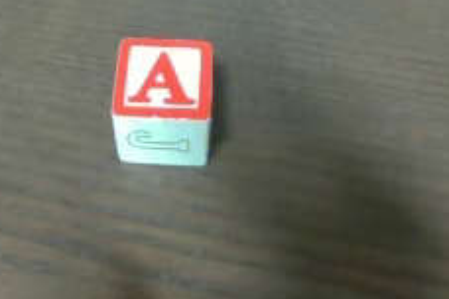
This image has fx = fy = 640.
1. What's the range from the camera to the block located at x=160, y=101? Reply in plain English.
The camera sees the block located at x=160, y=101 at a depth of 19.3 centimetres.
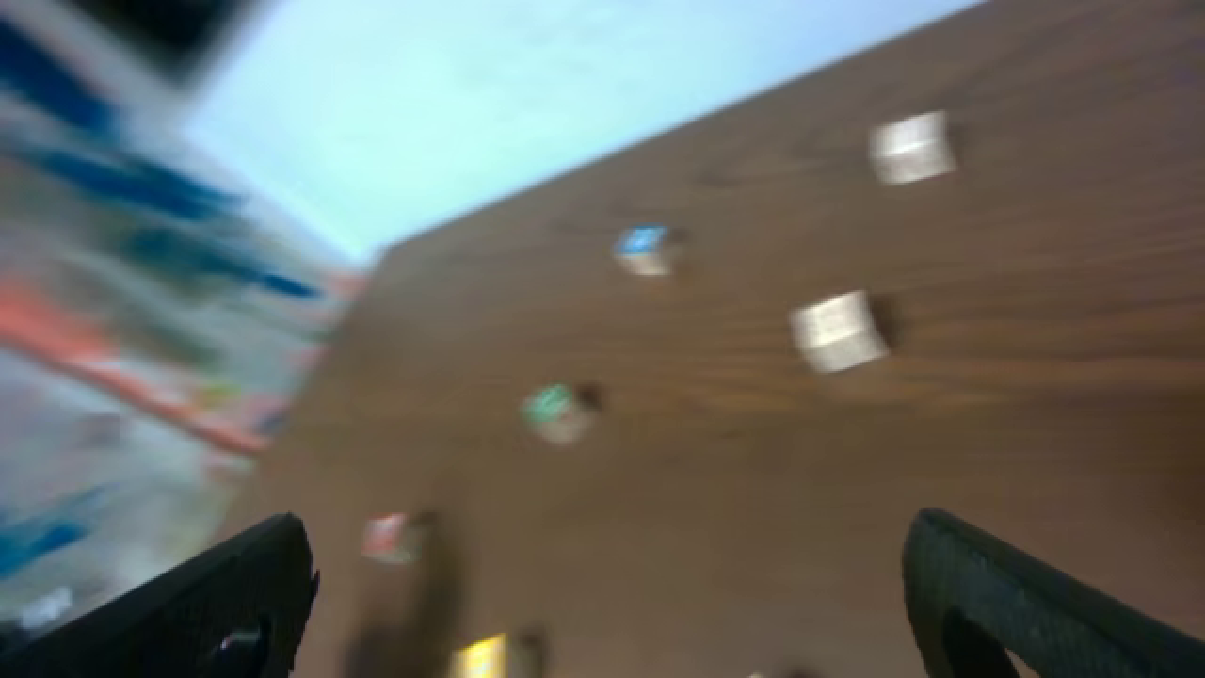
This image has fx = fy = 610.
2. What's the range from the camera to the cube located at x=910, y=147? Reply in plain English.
The camera sees the cube located at x=910, y=147 at a depth of 38.2 centimetres.
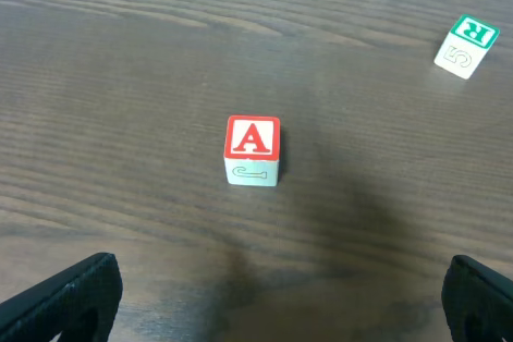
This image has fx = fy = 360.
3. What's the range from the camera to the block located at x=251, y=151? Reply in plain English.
The camera sees the block located at x=251, y=151 at a depth of 19.3 centimetres.
